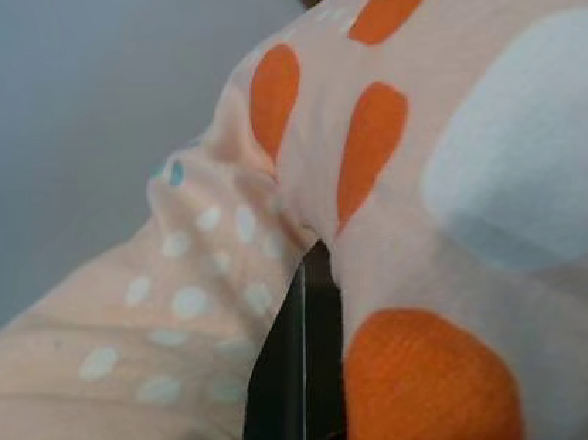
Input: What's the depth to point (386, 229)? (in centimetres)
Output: approximately 6.1 centimeters
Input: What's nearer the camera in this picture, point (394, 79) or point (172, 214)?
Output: point (394, 79)
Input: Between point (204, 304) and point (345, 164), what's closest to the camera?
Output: point (345, 164)
